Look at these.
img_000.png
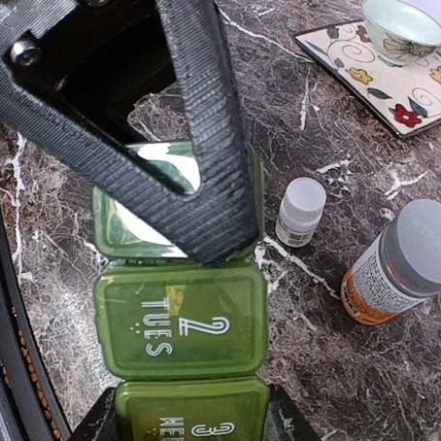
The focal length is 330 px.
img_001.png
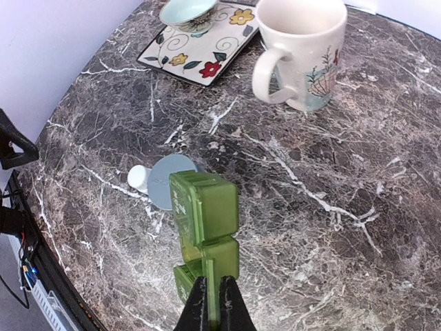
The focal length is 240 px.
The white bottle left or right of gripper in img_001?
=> Left
